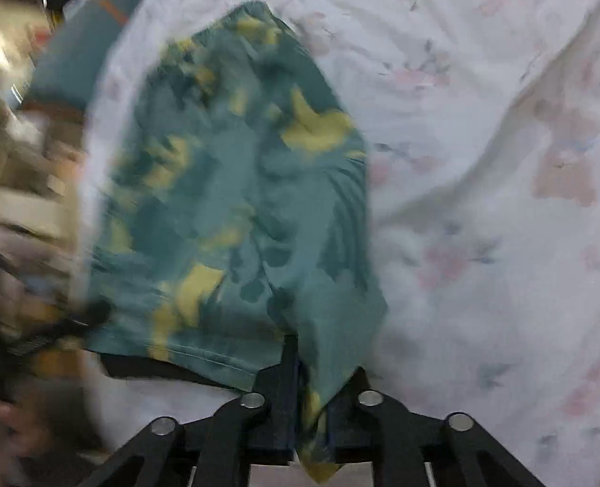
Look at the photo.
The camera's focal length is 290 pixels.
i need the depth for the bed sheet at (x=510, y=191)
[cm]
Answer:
The depth is 13 centimetres.
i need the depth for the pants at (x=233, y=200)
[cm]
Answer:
Its depth is about 18 centimetres.
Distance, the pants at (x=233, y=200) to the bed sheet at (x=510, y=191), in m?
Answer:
They're about 0.16 metres apart.
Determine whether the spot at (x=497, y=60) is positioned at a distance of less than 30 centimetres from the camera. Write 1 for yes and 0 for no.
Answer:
1
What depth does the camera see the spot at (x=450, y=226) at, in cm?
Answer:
Its depth is about 14 centimetres.
